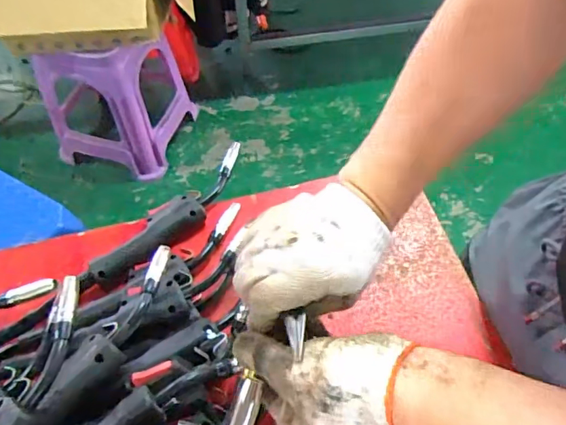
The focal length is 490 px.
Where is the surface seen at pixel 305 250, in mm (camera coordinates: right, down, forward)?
(17, 29, 365)

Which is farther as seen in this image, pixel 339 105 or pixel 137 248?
pixel 339 105

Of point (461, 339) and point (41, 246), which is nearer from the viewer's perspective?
point (461, 339)

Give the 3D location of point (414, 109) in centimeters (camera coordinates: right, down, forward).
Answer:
(10.0, -7.8, 36.7)

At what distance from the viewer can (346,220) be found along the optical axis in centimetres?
38.1

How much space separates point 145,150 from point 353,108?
2.444ft

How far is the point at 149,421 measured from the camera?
0.428m

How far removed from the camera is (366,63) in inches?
74.24

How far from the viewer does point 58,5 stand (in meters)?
1.125

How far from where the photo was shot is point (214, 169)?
1.635 meters

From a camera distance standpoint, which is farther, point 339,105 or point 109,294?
point 339,105

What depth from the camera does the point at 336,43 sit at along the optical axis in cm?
182.2

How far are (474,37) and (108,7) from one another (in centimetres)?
102.2

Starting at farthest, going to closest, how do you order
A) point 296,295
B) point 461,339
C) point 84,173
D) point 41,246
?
1. point 84,173
2. point 41,246
3. point 461,339
4. point 296,295

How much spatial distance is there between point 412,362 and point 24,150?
1.764 m

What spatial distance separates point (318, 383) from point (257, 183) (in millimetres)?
1303

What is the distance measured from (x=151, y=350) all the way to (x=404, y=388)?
0.286m

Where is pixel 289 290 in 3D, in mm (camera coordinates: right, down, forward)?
(5, 57, 355)

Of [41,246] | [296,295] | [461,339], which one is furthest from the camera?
[41,246]

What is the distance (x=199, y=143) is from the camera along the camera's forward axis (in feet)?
5.531

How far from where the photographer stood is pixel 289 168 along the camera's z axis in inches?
64.97

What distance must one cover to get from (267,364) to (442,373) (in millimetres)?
123

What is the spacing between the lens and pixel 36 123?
70.66 inches
